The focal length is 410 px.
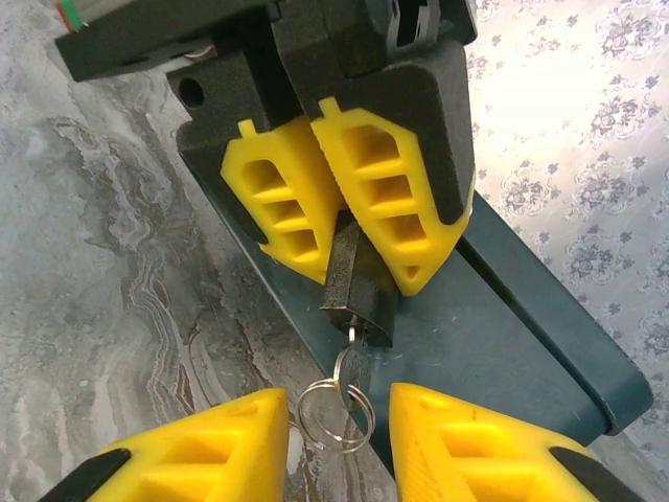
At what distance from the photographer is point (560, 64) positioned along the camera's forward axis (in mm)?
467

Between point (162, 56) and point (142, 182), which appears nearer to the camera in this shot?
point (162, 56)

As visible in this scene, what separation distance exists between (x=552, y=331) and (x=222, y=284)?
168 mm

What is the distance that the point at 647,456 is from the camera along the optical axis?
44.4 cm

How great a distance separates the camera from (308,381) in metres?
0.220

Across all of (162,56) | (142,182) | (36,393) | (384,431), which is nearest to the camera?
(162,56)

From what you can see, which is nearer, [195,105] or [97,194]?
[195,105]

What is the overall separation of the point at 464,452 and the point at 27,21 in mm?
374

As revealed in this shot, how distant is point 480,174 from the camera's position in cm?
52.2

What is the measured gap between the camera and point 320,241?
104mm

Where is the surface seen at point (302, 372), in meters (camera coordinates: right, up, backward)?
(-0.018, -0.066, -0.221)

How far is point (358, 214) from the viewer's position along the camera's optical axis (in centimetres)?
9.3

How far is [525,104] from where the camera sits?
0.489 metres

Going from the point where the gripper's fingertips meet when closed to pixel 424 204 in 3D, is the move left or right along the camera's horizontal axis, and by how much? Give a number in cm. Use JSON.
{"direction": "right", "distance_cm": 1.8}

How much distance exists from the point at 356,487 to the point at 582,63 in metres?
0.495

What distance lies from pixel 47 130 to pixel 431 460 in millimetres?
260

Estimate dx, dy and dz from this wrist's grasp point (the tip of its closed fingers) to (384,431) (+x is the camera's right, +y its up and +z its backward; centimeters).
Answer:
(1.3, -1.6, -2.3)

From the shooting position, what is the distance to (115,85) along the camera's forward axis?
0.298 m

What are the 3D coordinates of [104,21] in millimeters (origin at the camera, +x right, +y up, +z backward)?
(-44, 43, -76)

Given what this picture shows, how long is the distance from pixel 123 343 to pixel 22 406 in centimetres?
4.1

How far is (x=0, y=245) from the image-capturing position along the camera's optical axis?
166 millimetres

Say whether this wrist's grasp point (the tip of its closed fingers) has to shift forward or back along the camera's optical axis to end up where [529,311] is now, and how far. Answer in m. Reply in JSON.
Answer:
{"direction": "forward", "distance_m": 0.028}

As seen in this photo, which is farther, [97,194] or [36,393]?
[97,194]

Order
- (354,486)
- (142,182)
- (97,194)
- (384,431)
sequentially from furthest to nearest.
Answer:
(142,182) → (97,194) → (354,486) → (384,431)

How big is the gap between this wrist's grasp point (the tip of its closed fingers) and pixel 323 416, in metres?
0.126

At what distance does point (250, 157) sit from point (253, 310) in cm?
15.4

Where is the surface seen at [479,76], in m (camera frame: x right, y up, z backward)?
(0.181, 0.221, -0.516)
